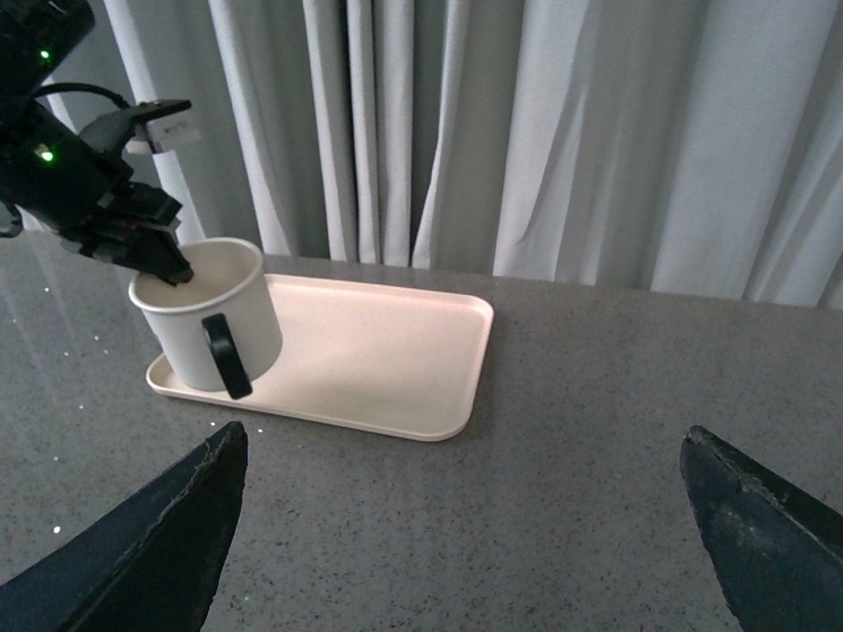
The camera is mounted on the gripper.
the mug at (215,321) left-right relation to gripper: left
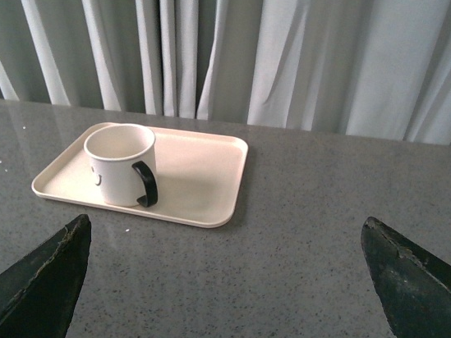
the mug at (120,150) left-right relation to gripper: left
